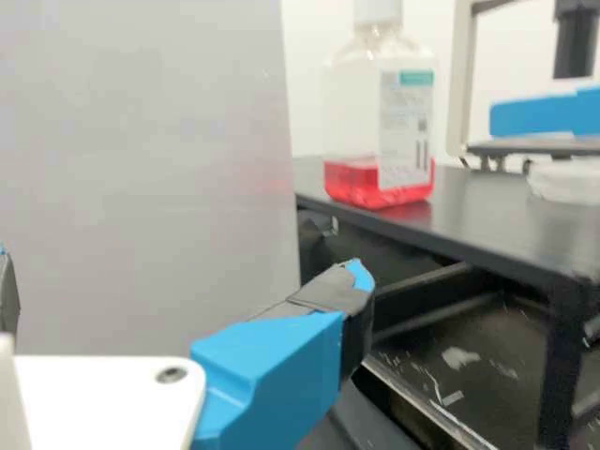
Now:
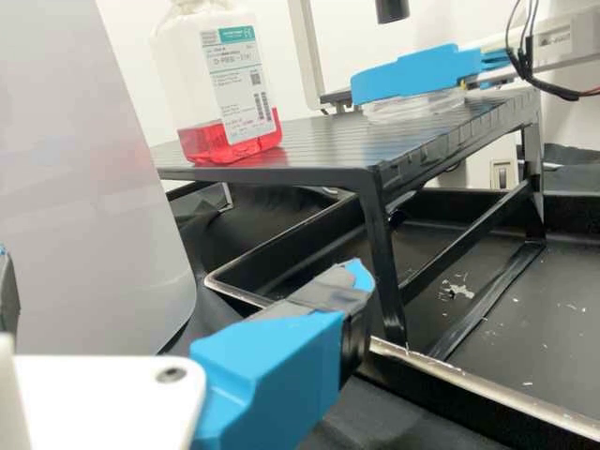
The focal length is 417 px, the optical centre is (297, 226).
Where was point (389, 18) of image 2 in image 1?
[567, 75]
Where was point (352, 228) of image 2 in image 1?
[472, 296]
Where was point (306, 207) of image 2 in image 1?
[416, 257]
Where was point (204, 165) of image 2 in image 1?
[343, 203]
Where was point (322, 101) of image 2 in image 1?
[468, 151]
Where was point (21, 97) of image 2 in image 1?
[199, 107]
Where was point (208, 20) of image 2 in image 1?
[392, 60]
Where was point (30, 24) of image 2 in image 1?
[224, 39]
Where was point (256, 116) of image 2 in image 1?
[413, 165]
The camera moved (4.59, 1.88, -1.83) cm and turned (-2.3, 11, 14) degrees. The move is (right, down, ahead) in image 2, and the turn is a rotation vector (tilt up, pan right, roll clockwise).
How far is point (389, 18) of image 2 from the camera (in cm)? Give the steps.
Match in image 1: (567, 75)
Lens distortion: too large to triangulate
Depth by eye ≈ 57.6 cm
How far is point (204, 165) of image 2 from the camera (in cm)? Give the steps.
Match in image 1: (343, 203)
Lens distortion: small
With the camera's turn undone = (343, 203) rotated by (2.3, -11, -14) degrees = (254, 186)
Parallax in x = 254 - 204 = 50 px
Pixels from centre = 254 - 297 = -43 px
Depth = (focal length × move right - pixels from centre × move ahead) / parallax = (417 × 4.59 - (-43) × (-1.83)) / 50 = (1914.03 - 78.69) / 50 = 1835.34 / 50 = 36.7 cm
